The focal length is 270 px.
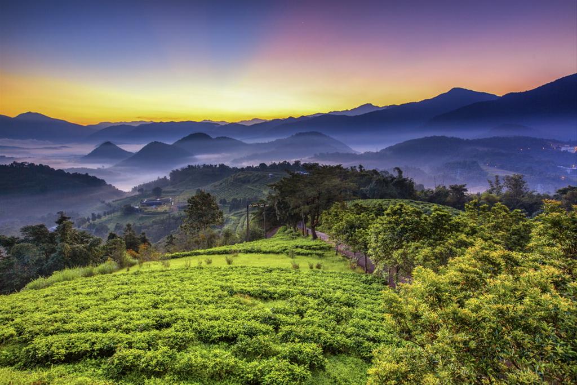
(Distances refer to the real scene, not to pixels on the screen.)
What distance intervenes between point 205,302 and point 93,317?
14.7ft

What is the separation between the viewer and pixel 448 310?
19.1ft

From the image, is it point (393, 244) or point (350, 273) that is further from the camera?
point (350, 273)

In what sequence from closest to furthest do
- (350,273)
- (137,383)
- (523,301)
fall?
(523,301) → (137,383) → (350,273)

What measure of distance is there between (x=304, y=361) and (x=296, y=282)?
7.92m

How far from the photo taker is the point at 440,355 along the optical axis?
5.33 m

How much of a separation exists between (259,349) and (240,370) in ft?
3.75

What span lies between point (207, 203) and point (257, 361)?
39.8 m

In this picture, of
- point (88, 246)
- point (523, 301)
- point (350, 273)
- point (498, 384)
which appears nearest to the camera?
point (498, 384)

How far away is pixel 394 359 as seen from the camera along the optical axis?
6.09 m

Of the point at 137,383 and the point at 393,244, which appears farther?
the point at 393,244

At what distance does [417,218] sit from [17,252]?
41.2m

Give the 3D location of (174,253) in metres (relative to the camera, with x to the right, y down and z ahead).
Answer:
(-12.46, 6.71, 29.48)

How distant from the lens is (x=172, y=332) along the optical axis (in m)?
9.88

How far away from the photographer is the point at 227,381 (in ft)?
25.4

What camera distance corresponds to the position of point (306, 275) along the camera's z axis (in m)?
18.3

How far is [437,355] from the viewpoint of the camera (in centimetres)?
541

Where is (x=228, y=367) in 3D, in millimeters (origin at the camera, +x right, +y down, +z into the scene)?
(-1783, 5190, 8023)

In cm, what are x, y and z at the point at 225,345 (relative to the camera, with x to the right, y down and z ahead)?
(-228, 549, 970)

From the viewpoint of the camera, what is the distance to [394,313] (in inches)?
283

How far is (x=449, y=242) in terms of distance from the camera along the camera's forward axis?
14039 mm

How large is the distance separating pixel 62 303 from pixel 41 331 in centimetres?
334
